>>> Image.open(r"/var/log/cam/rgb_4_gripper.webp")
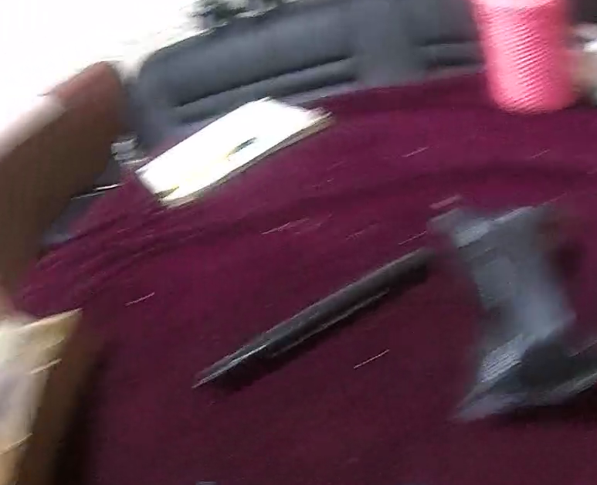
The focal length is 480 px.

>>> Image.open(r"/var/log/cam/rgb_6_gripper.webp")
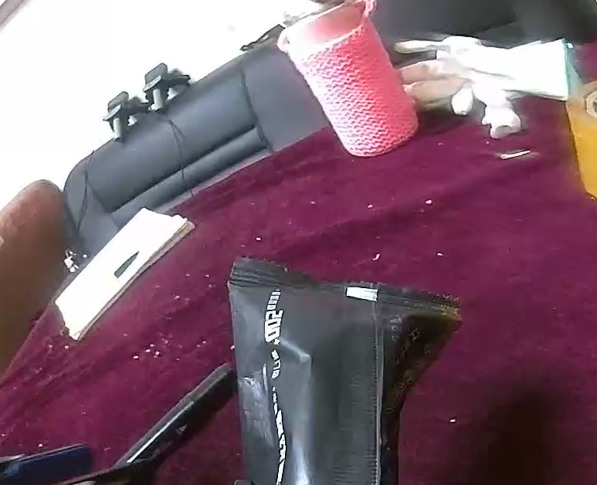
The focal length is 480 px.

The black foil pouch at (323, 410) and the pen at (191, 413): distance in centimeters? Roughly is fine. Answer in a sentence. The Euclidean distance from the black foil pouch at (323, 410) to the pen at (191, 413) measures 18 cm.
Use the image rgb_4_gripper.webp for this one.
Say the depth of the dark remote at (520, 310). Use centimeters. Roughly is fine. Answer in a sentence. The dark remote at (520, 310) has a depth from the camera of 18 cm.
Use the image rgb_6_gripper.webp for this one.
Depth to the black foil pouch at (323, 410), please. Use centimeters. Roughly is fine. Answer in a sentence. The distance between the lens and the black foil pouch at (323, 410) is 10 cm.
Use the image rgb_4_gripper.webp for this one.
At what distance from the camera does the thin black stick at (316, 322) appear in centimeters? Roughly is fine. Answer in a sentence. The thin black stick at (316, 322) lies at roughly 26 cm from the camera.
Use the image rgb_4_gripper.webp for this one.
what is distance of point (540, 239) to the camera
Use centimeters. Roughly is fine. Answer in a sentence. Seen from the camera, point (540, 239) lies at a depth of 21 cm.
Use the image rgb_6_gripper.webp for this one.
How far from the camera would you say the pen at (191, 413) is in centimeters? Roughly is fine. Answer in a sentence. The pen at (191, 413) has a depth from the camera of 26 cm.
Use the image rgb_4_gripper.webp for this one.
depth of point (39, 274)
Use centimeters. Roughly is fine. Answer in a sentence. The estimated depth of point (39, 274) from the camera is 50 cm.
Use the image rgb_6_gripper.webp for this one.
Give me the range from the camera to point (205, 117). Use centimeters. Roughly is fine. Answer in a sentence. The distance between the lens and point (205, 117) is 142 cm.
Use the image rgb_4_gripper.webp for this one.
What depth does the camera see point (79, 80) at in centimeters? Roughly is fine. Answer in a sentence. Measured from the camera, point (79, 80) is 160 cm away.
